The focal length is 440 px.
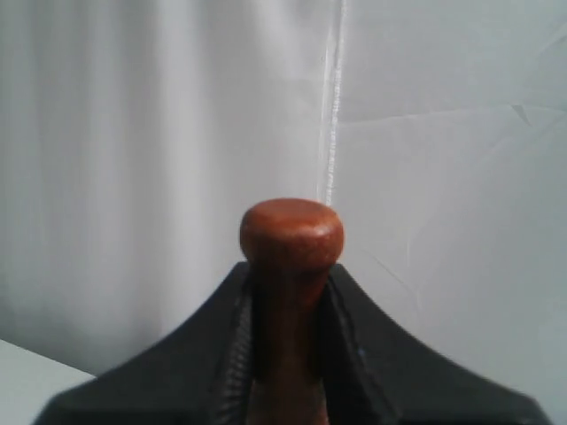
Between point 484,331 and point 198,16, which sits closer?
point 484,331

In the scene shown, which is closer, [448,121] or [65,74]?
[448,121]

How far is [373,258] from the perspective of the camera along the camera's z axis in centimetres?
55.1

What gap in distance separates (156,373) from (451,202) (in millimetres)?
487

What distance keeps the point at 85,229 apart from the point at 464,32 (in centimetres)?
64.5

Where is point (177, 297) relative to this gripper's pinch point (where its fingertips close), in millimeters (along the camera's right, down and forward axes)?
(-167, 128, 568)

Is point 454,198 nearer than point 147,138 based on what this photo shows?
Yes

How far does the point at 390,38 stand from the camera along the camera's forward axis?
0.511 m

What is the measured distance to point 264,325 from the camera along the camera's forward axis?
3.24 inches

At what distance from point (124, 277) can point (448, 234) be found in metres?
0.514

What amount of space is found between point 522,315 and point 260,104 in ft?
1.307

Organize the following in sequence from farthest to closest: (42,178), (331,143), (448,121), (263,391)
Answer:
(42,178) → (331,143) → (448,121) → (263,391)

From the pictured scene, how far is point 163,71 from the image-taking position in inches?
24.93

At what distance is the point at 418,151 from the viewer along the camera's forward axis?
51.2 cm

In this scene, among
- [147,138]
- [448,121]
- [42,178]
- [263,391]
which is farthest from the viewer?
[42,178]

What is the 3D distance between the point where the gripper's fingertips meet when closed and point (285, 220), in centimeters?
3.2

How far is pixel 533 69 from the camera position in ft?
1.477

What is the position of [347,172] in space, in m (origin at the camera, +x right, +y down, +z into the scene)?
(0.082, -0.029, 0.551)

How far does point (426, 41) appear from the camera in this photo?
49.4 centimetres

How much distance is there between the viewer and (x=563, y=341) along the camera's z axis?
1.510ft

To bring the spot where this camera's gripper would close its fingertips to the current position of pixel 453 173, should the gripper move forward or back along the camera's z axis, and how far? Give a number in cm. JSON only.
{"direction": "forward", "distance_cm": 37.7}

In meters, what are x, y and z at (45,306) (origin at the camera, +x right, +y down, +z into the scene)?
(-0.445, 0.210, 0.826)

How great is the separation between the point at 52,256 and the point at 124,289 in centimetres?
17.1

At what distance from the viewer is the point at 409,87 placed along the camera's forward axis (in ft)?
1.665

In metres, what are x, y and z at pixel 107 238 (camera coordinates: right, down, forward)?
(-0.292, 0.073, 0.732)

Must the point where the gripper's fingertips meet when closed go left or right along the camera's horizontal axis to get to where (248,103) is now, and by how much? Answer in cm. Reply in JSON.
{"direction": "left", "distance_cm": 4.9}

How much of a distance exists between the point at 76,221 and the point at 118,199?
0.355 ft
